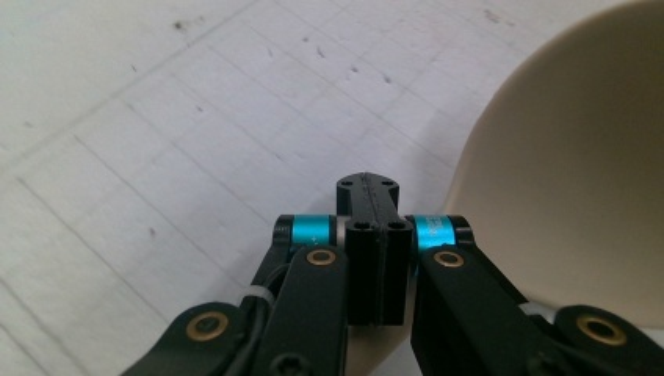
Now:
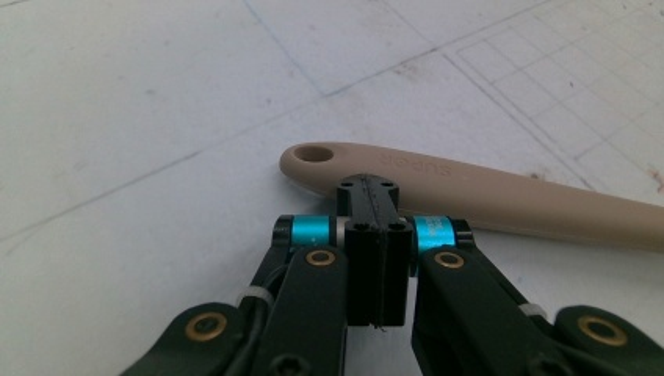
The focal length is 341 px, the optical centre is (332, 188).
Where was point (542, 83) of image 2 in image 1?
[107, 242]
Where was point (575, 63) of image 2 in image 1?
[173, 180]
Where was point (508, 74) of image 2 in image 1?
[49, 241]
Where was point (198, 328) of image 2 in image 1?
on the gripper
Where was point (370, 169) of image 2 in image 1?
moved
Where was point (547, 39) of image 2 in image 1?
[138, 144]
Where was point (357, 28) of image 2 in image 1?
out of view
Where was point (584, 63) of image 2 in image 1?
[189, 175]
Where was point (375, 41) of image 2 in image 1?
out of view
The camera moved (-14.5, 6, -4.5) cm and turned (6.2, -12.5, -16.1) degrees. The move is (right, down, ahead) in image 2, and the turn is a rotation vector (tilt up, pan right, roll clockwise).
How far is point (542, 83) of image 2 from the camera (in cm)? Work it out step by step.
In image 1: (107, 242)
Lens distortion: small
Corrected for the turn = (107, 242) rotated by (-6.2, 12.5, 16.1) degrees = (189, 223)
Parallax in x = 189 - 542 = -353 px
Pixels from centre = 189 - 332 = -143 px
Depth = (focal length × move right - pixels from centre × move ahead) / parallax = (341 × (-14.5) - (-143) × (-4.5)) / (-353) = (-4944.5 - 643.5) / (-353) = -5588 / (-353) = 15.8 cm
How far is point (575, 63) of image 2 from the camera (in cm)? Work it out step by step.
In image 1: (173, 180)
Lens distortion: small
Corrected for the turn = (173, 180) rotated by (-6.2, 12.5, 16.1) degrees = (259, 185)
Parallax in x = 259 - 575 = -316 px
Pixels from centre = 259 - 332 = -73 px
Depth = (focal length × move right - pixels from centre × move ahead) / parallax = (341 × (-14.5) - (-73) × (-4.5)) / (-316) = (-4944.5 - 328.5) / (-316) = -5273 / (-316) = 16.7 cm
